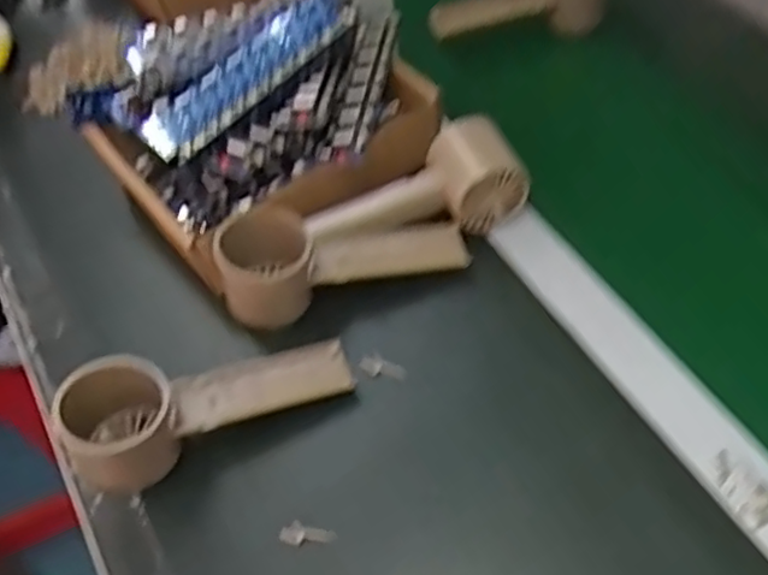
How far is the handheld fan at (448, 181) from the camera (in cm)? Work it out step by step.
Opposite edges: (315, 242), (489, 119)
Real size ≈ 14.1 cm
Size in the image = √((489 − 315)² + (242 − 119)²) = 213 px
Focal length ≈ 730 px
Depth = focal length × real size ÷ size in the image = 730 × 14.1 ÷ 213 = 48.3 cm
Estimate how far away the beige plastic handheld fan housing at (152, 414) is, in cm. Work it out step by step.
Opposite edges: (70, 466), (335, 339)
Real size ≈ 16.7 cm
Size in the image = √((335 − 70)² + (466 − 339)²) = 294 px
Depth = focal length × real size ÷ size in the image = 730 × 16.7 ÷ 294 = 41.5 cm
